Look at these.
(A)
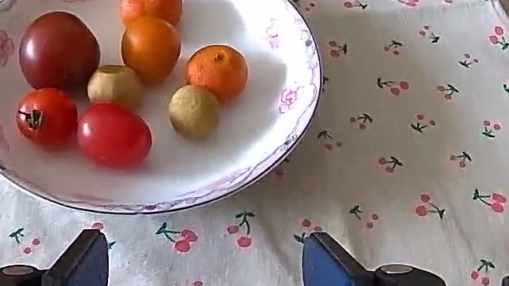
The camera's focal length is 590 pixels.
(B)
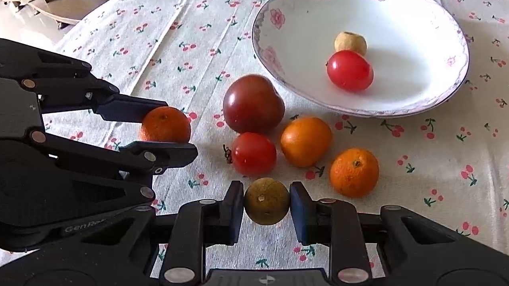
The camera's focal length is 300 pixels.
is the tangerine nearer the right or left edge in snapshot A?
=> left
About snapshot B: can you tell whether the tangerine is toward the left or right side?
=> left
